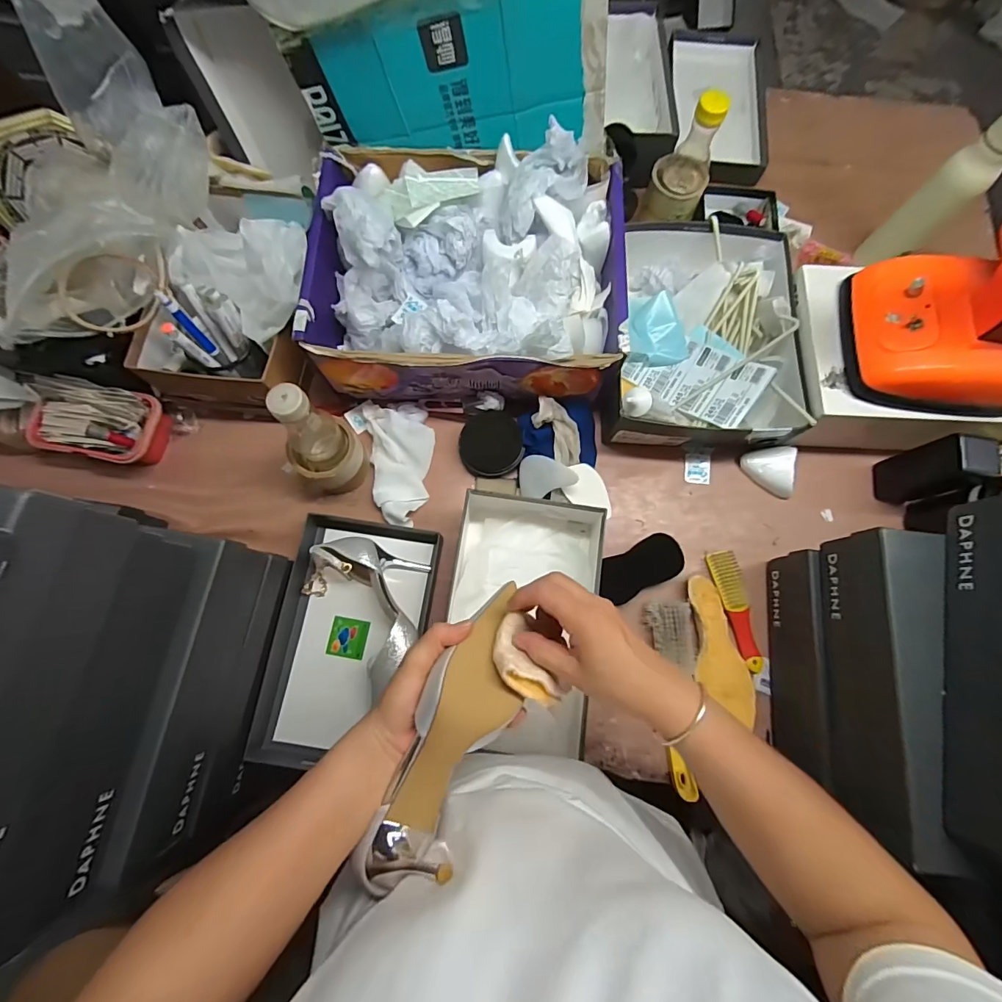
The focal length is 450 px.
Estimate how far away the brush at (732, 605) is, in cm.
60.3
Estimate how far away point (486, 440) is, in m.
0.633
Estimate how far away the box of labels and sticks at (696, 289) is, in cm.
65.5
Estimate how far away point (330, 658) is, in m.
0.542
